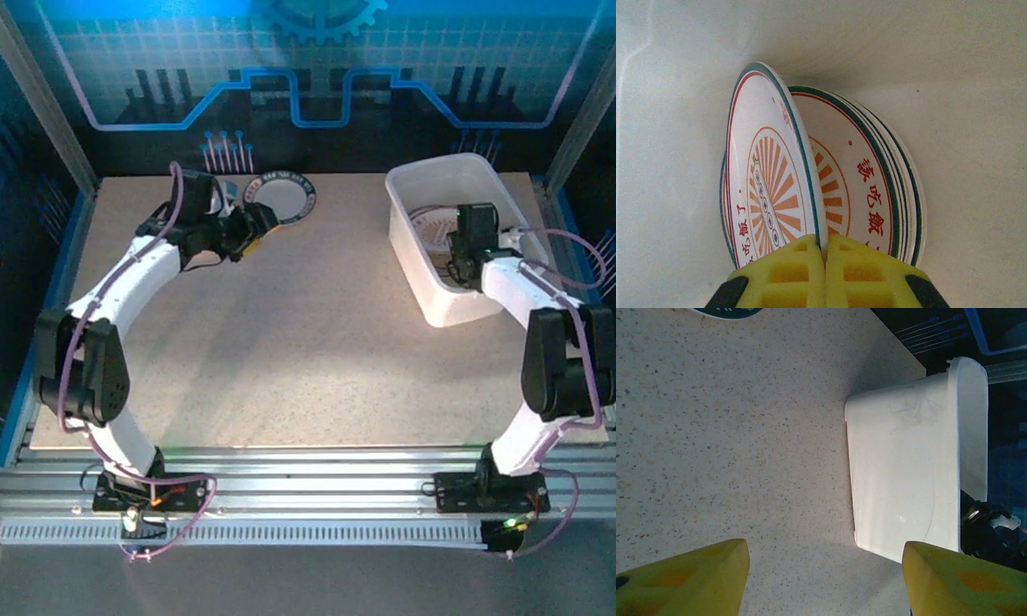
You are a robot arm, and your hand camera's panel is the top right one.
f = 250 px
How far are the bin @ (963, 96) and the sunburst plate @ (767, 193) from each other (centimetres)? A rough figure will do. 14 centimeters
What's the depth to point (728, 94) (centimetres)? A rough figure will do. 22 centimeters
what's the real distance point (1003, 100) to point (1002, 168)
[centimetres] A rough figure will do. 4 centimeters
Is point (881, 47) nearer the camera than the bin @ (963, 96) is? No
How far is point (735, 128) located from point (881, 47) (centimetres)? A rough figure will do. 13 centimeters
